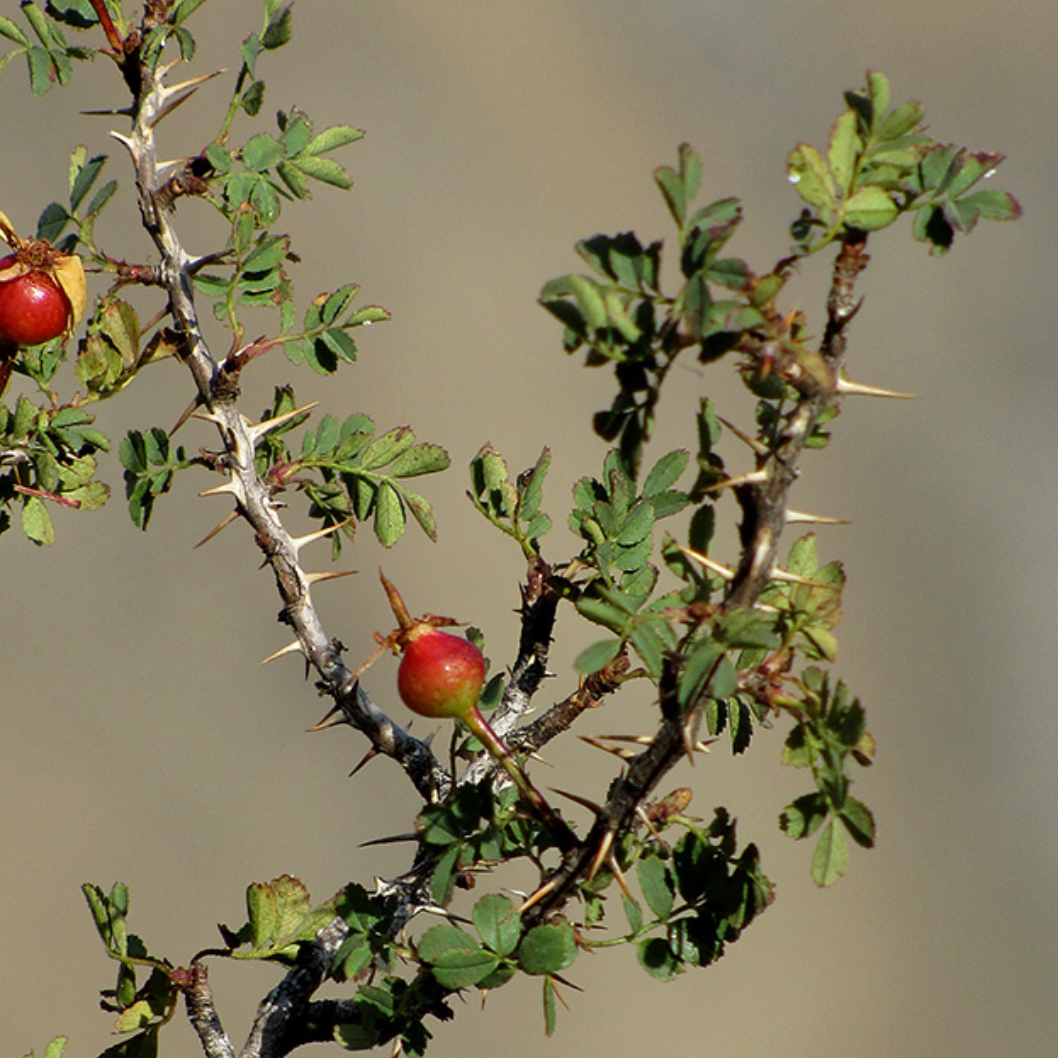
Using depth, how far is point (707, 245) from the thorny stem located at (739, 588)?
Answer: Roughly 3.8 cm in a straight line.
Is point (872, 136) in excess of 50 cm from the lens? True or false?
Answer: False.
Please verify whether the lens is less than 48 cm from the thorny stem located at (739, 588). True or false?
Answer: True.
